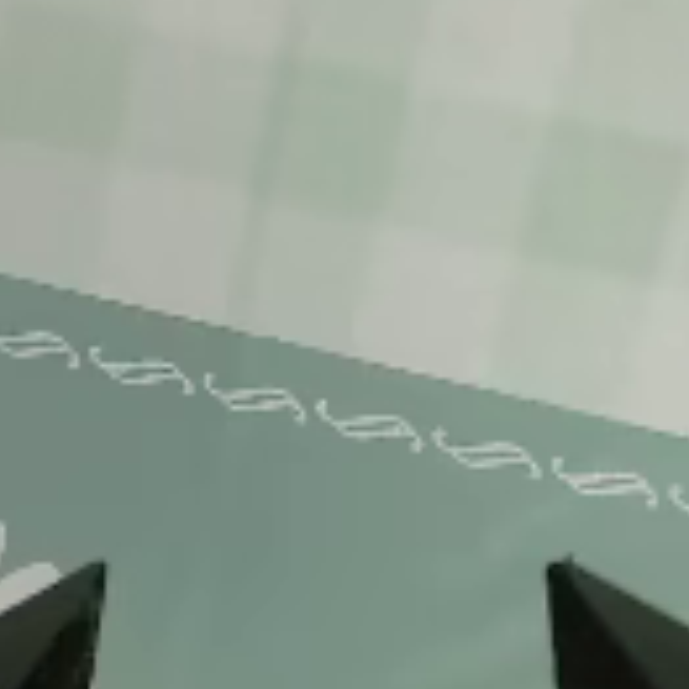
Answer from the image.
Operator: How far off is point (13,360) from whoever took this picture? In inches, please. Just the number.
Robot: 14
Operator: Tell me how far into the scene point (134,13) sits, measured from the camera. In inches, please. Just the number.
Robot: 13
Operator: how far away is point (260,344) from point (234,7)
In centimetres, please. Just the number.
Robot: 10
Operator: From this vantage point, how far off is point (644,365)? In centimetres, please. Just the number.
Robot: 35
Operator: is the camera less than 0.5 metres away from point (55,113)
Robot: Yes.
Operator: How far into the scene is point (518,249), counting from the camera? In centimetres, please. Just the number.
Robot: 35
